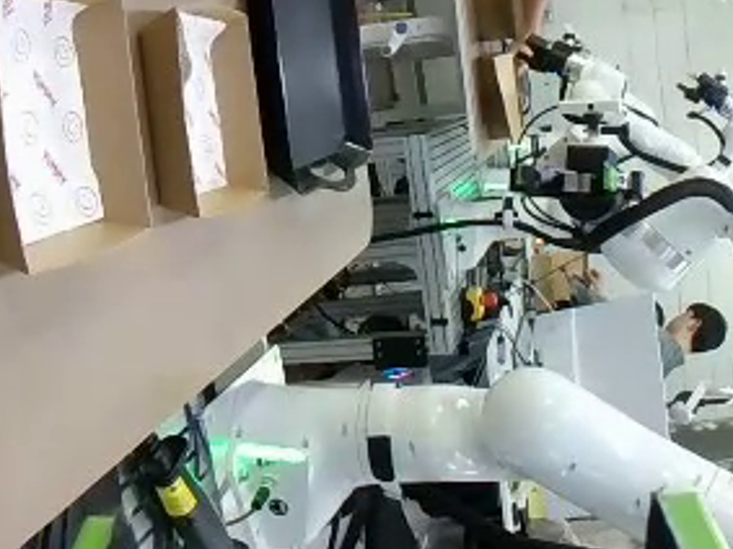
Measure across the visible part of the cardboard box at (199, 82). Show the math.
Physical size ≈ 15.6 cm
Edge pixels: (189, 7), (217, 215)
Size in the image = sqrt((217 - 189)^2 + (215 - 7)^2) = 210 px
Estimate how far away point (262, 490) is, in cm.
99.9
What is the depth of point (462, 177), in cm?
263.5
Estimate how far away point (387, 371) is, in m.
2.51
